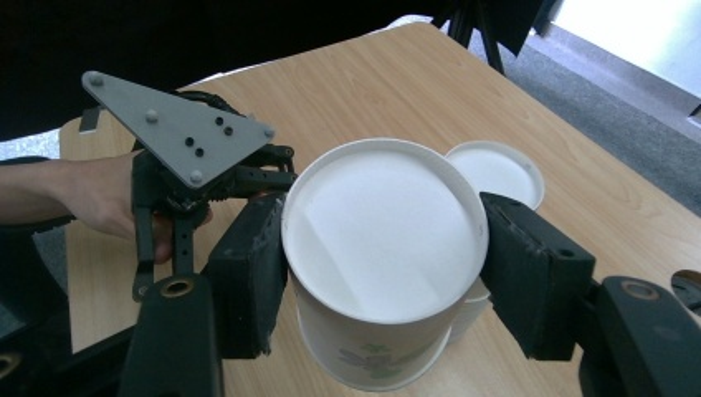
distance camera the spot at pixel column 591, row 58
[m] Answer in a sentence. The distance between the lens and the spot at pixel column 591, row 58 is 1.608 meters.
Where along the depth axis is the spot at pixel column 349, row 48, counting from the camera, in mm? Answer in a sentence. The estimated depth of the spot at pixel column 349, row 48 from the camera is 589 millimeters.
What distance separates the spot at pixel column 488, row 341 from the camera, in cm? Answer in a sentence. The range from the camera to the spot at pixel column 488, row 341 is 30.5 centimeters.
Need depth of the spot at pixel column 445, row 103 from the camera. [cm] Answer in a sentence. In camera coordinates, the spot at pixel column 445, row 103 has a depth of 50.2 centimeters.
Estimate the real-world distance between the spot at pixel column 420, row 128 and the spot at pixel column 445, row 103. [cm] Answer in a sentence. distance from the spot at pixel column 420, row 128 to the spot at pixel column 445, row 103 is roughly 6.6 centimeters
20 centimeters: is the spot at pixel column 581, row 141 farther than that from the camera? Yes
